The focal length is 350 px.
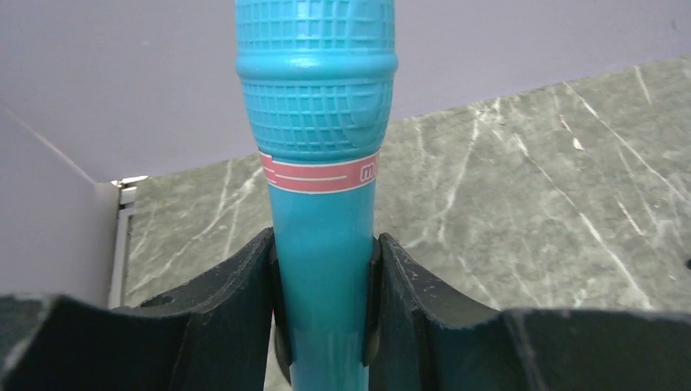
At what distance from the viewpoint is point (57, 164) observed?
1.211ft

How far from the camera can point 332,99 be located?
0.294 feet

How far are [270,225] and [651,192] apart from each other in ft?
1.279

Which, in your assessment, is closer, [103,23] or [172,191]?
[103,23]

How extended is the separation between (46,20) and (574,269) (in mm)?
493

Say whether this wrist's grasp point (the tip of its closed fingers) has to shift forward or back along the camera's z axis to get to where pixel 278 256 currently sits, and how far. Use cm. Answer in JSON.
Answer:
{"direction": "back", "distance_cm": 2.6}

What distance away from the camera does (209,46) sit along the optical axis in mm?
314

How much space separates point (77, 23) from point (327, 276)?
1.023 feet

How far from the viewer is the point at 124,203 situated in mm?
423

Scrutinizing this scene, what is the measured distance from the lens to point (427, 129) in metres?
0.415

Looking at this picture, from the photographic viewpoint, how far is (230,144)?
0.412 m

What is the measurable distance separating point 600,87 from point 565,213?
0.614ft

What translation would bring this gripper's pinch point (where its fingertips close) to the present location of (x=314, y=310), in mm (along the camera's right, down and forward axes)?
(-4, 21, -29)

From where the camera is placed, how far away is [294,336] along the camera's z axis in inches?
5.08

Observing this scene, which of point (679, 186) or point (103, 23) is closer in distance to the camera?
point (103, 23)

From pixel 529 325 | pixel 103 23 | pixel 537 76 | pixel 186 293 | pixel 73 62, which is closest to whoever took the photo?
pixel 529 325

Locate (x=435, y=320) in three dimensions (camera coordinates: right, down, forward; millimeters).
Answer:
(16, 21, 60)

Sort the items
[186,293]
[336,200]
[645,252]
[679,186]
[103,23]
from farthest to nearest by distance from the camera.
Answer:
[679,186] → [645,252] → [103,23] → [336,200] → [186,293]

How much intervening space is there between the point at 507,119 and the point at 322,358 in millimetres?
378

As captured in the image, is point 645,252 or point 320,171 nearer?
point 320,171

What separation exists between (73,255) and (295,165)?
0.376 metres

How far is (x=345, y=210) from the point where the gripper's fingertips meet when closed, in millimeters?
45

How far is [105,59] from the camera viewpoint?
1.001ft

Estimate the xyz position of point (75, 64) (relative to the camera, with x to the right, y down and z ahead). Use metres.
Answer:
(-0.236, -0.116, 0.305)

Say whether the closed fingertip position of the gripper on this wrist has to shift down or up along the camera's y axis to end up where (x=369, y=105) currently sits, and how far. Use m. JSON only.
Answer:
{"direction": "up", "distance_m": 0.042}

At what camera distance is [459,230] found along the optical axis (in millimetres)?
351

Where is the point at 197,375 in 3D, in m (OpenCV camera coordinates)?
(-0.028, 0.033, 0.066)
